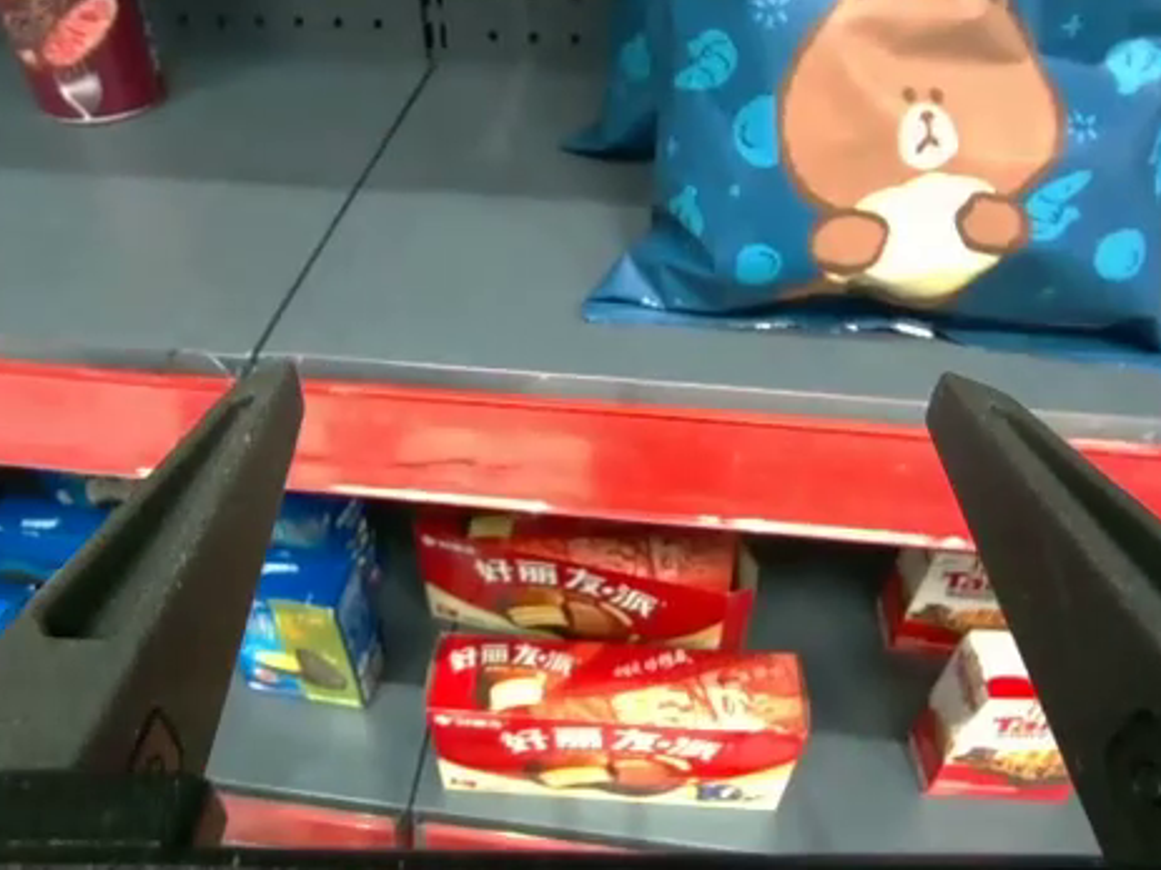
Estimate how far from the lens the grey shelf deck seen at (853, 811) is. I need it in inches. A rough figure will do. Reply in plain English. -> From where the picture was taken, the grey shelf deck seen at (853, 811) is about 23 in away.
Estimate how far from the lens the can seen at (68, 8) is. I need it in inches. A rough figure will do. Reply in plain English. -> From where the picture was taken, the can seen at (68, 8) is about 16 in away.
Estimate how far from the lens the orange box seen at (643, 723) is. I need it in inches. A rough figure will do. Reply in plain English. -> From where the picture was taken, the orange box seen at (643, 723) is about 21 in away.
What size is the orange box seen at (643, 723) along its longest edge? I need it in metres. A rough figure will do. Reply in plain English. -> The true length of the orange box seen at (643, 723), not its pixel size, is 0.24 m.
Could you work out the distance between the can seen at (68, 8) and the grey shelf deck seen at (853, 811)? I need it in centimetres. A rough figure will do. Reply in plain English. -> Measured in 3D, the distance from the can seen at (68, 8) to the grey shelf deck seen at (853, 811) is 69 cm.
